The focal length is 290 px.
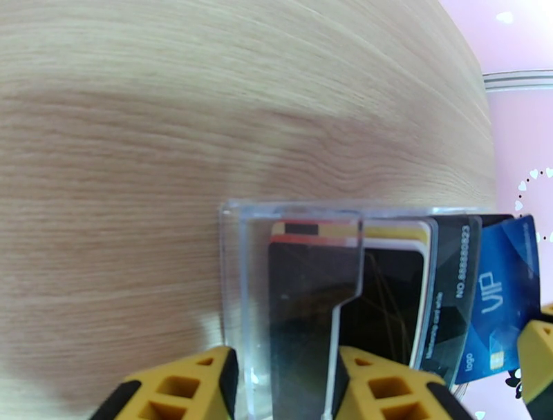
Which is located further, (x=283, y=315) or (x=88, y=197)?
(x=283, y=315)

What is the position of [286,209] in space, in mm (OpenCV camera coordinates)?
(3, -3, 117)

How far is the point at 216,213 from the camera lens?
3.87 inches

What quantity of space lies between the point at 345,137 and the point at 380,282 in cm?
7.8

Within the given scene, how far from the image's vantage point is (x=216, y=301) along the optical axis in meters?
0.099

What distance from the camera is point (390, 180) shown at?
0.167 metres

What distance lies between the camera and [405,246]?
8.6cm

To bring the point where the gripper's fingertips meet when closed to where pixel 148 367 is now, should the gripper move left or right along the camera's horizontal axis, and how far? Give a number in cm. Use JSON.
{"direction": "left", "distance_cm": 4.7}

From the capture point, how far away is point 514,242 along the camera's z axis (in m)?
0.096

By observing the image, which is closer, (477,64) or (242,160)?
(242,160)

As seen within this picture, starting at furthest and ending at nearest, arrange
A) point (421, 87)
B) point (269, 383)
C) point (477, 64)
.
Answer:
point (477, 64) → point (421, 87) → point (269, 383)

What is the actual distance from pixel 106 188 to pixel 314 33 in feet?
0.387

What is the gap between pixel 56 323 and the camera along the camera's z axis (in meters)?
0.063

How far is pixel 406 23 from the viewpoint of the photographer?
19.3 cm

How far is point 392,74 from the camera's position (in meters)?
0.170

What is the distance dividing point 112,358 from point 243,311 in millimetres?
53

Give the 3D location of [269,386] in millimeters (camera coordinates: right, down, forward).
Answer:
(-3, 70, 104)

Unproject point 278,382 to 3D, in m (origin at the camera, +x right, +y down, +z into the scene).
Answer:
(0.000, 0.065, 0.100)

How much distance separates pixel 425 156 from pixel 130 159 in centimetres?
20.4

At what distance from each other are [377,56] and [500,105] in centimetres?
58.9

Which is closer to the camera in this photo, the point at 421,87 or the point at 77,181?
the point at 77,181

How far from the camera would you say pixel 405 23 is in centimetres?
19.1

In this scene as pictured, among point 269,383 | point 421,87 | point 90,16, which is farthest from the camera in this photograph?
point 421,87

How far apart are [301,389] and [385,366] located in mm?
37

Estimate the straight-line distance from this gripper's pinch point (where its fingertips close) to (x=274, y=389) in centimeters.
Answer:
2.4

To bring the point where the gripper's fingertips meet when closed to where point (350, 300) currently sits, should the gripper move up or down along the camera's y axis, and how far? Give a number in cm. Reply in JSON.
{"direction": "up", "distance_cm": 2.0}

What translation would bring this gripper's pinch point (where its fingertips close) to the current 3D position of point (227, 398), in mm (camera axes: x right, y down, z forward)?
(-19, 11, -11)
